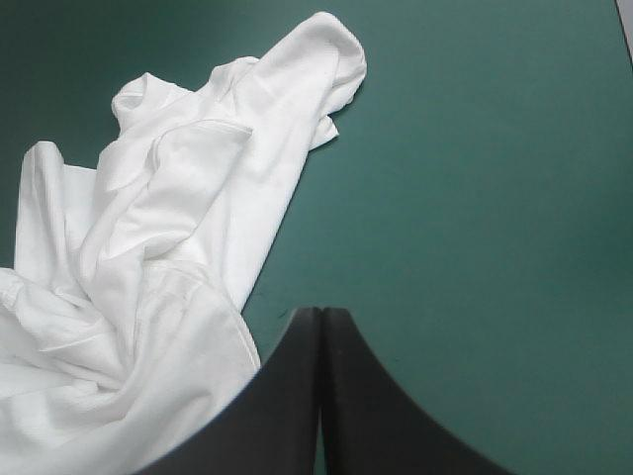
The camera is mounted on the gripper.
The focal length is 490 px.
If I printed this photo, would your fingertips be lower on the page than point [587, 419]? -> No.
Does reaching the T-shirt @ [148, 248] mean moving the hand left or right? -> Left for the T-shirt @ [148, 248].
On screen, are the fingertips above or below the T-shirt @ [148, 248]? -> The fingertips appear below the T-shirt @ [148, 248] in the picture.
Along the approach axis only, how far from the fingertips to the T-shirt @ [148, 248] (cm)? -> Still 22.8 cm.
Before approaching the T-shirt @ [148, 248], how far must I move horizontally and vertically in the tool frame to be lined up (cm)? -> The gripper should go 12.6 cm to the left and 7.9 cm down.
